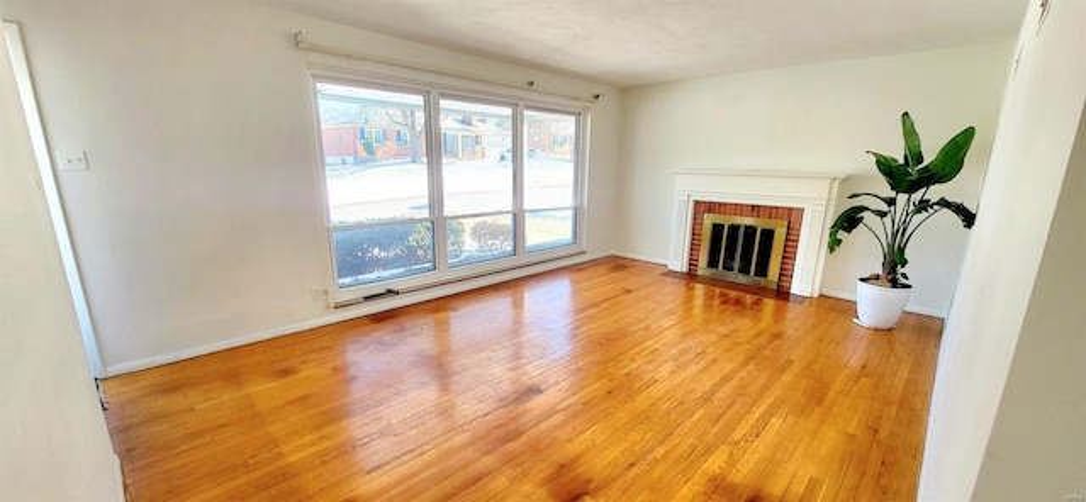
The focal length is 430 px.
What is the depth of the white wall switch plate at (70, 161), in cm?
243.3
